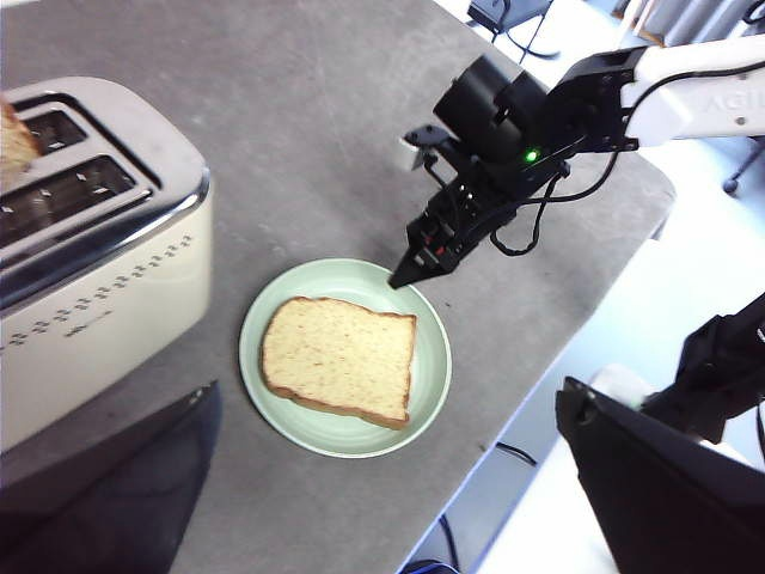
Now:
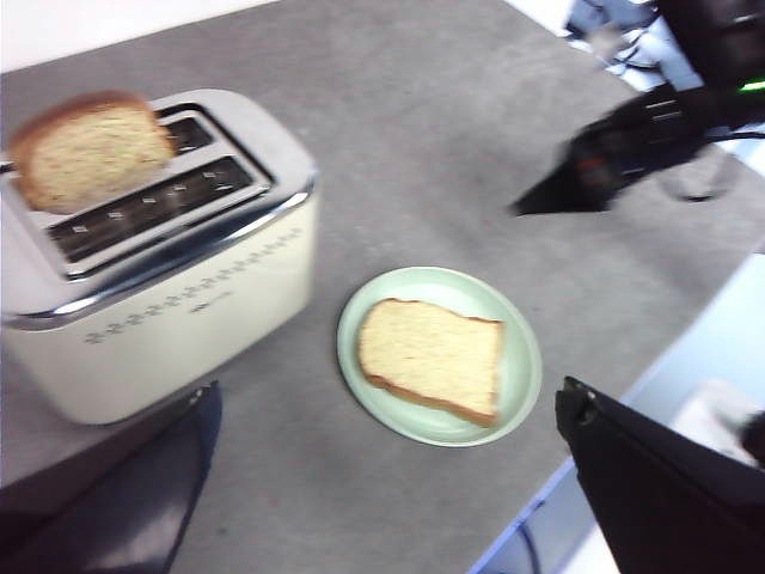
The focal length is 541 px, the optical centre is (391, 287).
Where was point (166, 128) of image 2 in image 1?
[28, 123]
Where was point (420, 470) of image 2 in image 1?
[334, 481]
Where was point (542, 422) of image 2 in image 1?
[454, 420]
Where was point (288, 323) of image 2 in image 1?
[186, 333]
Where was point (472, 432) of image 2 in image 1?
[385, 438]
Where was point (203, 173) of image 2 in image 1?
[76, 175]
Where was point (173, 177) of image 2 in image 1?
[38, 181]
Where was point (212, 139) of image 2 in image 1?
[85, 135]
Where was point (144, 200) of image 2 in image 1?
[3, 209]
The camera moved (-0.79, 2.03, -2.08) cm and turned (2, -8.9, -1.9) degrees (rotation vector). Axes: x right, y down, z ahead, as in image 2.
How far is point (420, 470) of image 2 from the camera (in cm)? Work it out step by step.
In image 1: (334, 481)
Lens distortion: small
With the camera's turn undone = (334, 481) rotated by (-2, 8.9, 1.9) degrees = (411, 501)
Parallax in y = 501 − 470 = 31 px
Pixels from centre = 501 − 287 = 214 px
Depth = (focal length × move down − pixels from centre × move ahead) ÷ parallax = (541 × 2.03 − 214 × (-2.08)) ÷ 31 = (1098.23 − (-445.12)) ÷ 31 = 1543.35 ÷ 31 = 49.8 cm
